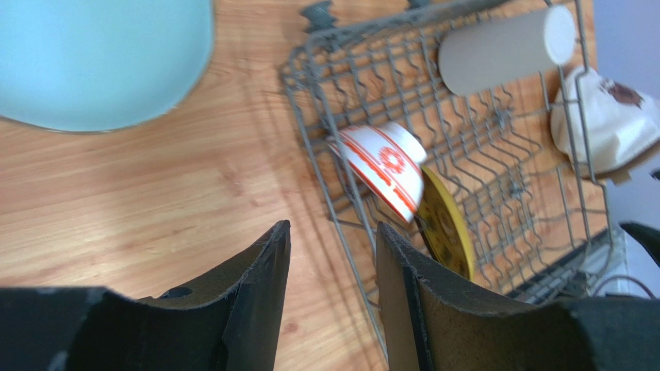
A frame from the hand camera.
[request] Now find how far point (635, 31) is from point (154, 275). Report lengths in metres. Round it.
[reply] Around 0.95 metres.
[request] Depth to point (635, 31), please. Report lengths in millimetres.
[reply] Around 681 millimetres.
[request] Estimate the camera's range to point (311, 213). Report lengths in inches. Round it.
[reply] Around 14 inches.
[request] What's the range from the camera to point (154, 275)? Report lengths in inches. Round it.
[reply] Around 12 inches.
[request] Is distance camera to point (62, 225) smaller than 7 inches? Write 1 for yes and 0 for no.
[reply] 0
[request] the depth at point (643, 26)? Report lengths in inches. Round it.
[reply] Around 26 inches.
